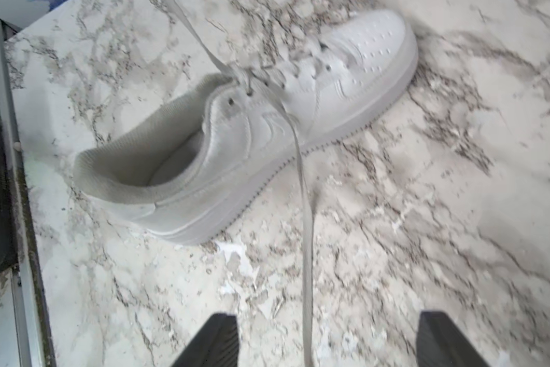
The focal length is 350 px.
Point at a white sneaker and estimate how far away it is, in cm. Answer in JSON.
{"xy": [217, 135], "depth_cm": 23.4}
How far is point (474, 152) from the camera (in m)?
0.289
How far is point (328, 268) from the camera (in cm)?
27.5
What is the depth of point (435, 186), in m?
0.283
